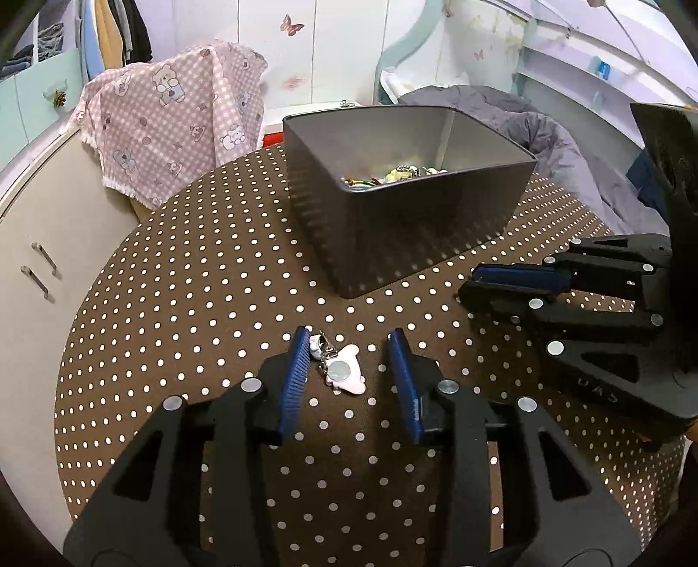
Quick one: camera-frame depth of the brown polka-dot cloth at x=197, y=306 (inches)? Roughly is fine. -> Maybe 5 in.
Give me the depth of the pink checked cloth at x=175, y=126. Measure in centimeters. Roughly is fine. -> Estimated at 59 cm.
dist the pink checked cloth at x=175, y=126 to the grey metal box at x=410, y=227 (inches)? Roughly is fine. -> Close to 32 in.
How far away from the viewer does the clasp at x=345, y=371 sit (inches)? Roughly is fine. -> Maybe 4 in.
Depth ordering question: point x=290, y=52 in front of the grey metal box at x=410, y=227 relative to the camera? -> No.
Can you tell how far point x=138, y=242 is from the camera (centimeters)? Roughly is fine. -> Point x=138, y=242 sits about 16 cm away.
